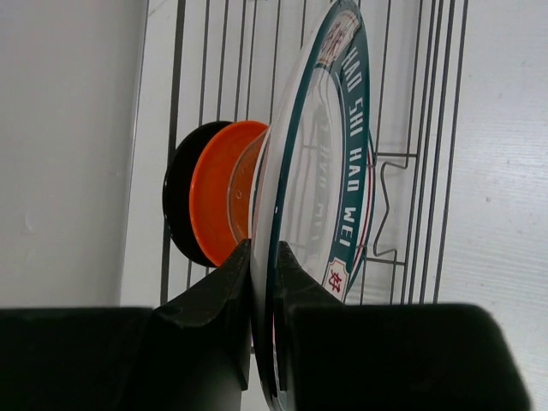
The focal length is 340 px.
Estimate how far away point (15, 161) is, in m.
0.382
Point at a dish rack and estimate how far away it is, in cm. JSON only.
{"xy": [236, 49], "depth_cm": 41.8}
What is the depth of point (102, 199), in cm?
49.7
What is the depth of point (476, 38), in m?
0.324
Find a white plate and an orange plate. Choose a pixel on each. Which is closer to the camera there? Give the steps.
White plate: pixel (314, 171), depth ≈ 21.1 cm
Orange plate: pixel (219, 156), depth ≈ 29.8 cm
Comparison: 21.1 < 29.8
Closer to the camera: white plate
